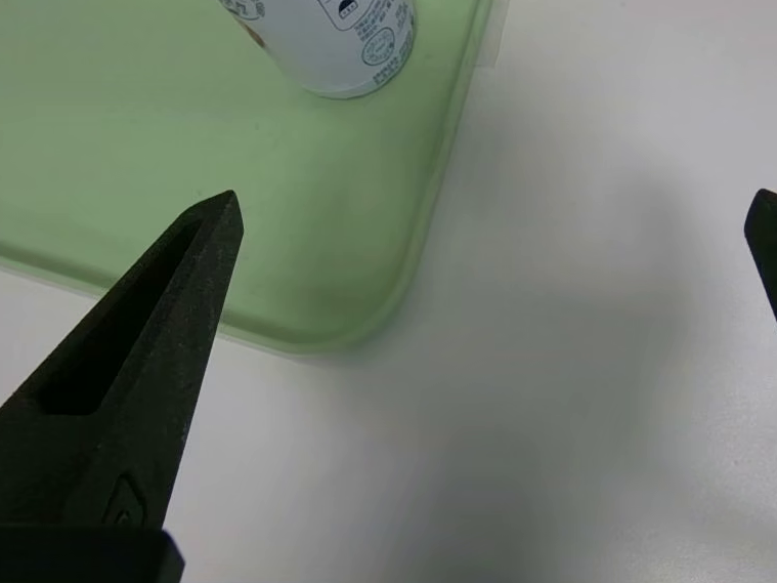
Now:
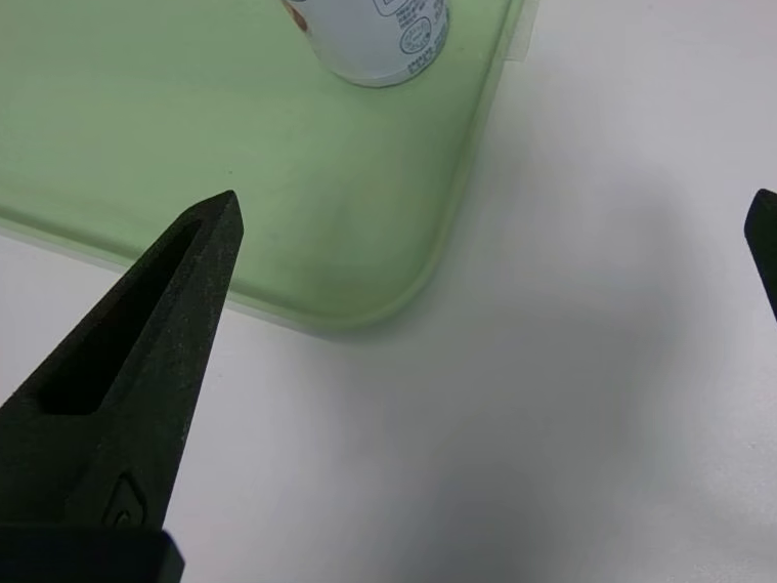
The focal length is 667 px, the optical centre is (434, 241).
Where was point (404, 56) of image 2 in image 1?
[368, 68]
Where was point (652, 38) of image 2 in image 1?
[625, 39]
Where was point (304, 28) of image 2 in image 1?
[262, 44]
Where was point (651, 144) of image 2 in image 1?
[626, 151]
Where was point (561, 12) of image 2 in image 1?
[531, 14]
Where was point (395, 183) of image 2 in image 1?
[365, 199]
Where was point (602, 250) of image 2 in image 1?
[577, 263]
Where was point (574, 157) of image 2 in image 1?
[547, 166]
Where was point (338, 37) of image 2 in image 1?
[296, 53]
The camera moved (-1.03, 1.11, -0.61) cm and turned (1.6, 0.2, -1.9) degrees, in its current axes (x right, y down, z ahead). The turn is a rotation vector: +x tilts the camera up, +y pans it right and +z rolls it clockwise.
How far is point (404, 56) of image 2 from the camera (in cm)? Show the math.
In image 1: (368, 68)
Lens distortion: small
With the camera's turn undone = (368, 68) rotated by (-1.6, -0.2, 1.9) degrees = (372, 86)
Disparity in x = 372 − 404 = -32 px
Pixels from centre = 372 − 434 = -62 px
Depth = (focal length × move right − pixels from centre × move ahead) / disparity = (667 × (-1.03) − (-62) × (-0.61)) / (-32) = (-687.01 − 37.82) / (-32) = -724.83 / (-32) = 22.7 cm
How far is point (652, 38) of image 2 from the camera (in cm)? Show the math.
In image 1: (625, 39)
Lens distortion: small
With the camera's turn undone = (625, 39) rotated by (-1.6, -0.2, 1.9) degrees = (627, 66)
Disparity in y = 66 − 38 = 28 px
Pixels from centre = 66 − 241 = -175 px
Depth = (focal length × move down − pixels from centre × move ahead) / disparity = (667 × 1.11 − (-175) × (-0.61)) / 28 = (740.37 − 106.75) / 28 = 633.62 / 28 = 22.6 cm
